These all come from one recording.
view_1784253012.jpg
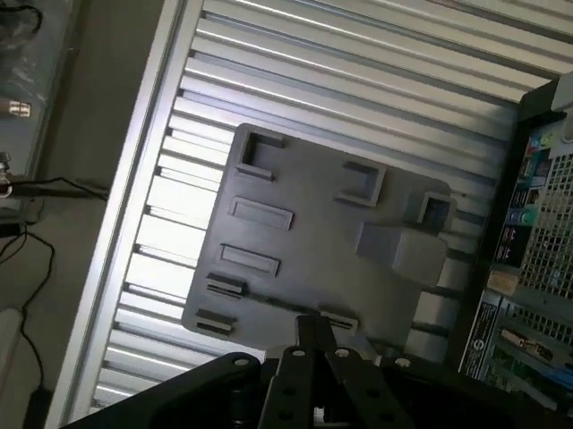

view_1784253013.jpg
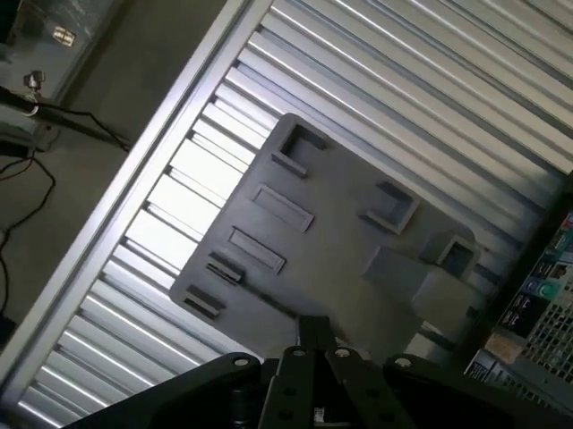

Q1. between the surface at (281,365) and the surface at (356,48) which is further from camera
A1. the surface at (356,48)

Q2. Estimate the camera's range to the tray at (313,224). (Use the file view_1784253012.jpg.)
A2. 0.34 metres

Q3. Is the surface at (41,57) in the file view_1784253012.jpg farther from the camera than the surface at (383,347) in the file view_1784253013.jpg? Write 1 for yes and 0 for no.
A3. 1

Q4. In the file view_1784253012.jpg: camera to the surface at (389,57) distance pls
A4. 0.35 metres

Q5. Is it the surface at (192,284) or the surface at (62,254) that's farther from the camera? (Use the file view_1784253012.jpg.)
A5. the surface at (62,254)

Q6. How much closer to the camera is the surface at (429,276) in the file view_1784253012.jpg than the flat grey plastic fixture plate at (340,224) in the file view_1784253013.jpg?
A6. 0.12 metres

